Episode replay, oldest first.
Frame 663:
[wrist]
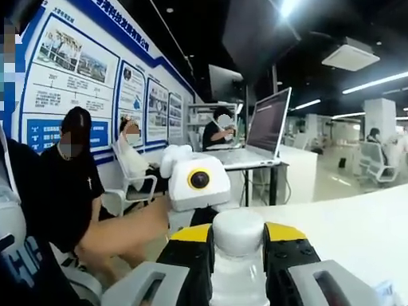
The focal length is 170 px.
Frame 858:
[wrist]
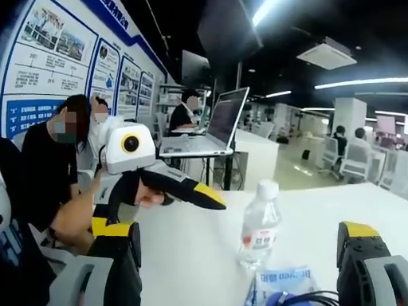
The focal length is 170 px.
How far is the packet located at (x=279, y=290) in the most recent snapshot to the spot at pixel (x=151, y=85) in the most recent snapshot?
Around 4.48 metres.
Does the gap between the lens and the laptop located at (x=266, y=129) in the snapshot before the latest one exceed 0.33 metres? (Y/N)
Y.
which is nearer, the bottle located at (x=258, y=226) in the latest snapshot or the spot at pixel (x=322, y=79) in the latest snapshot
the bottle located at (x=258, y=226) in the latest snapshot
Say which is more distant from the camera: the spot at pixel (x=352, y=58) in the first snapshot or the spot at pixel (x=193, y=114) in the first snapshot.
The spot at pixel (x=193, y=114) in the first snapshot is the more distant one.
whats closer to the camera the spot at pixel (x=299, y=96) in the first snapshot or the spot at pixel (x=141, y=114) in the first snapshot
The spot at pixel (x=141, y=114) in the first snapshot, by the look of it.
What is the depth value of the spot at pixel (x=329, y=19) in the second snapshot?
The camera is 1.34 metres from the spot at pixel (x=329, y=19) in the second snapshot.
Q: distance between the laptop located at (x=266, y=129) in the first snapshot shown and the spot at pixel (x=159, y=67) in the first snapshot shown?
They're about 2.83 metres apart.
